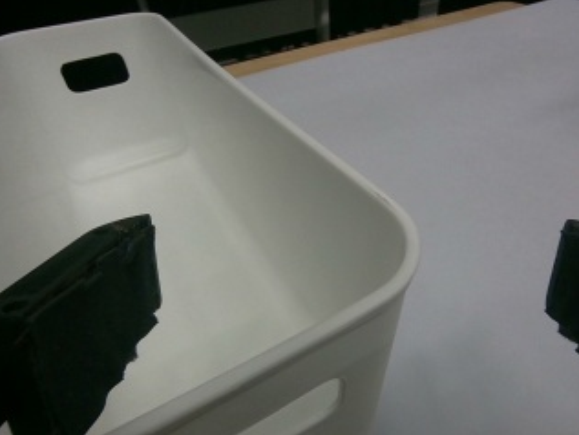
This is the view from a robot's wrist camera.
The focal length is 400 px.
Camera-to-point at column 141, row 410 range? Use a full sentence.
Measured from the camera, the point at column 141, row 410 is 6.4 in away.

Determine whether the point at column 470, row 180 is located at a distance greater than 7.9 in from the camera.
yes

From this vantage point, how far off is the point at column 556, row 125? Use a full sentence.
The distance between the lens and the point at column 556, row 125 is 11.8 in.

I need to know which of the point at column 461, row 17 and the point at column 368, row 333 is farther from the camera. Use a full sentence.
From the camera's viewpoint, the farther of the point at column 461, row 17 and the point at column 368, row 333 is the point at column 461, row 17.

what is distance between the point at column 461, row 203 and the point at column 461, row 17
Use a full sentence.
Going straight from the point at column 461, row 203 to the point at column 461, row 17 covers 18.3 in.

distance from camera to the point at column 461, row 203? Use a full sentence.
Measured from the camera, the point at column 461, row 203 is 9.4 in away.

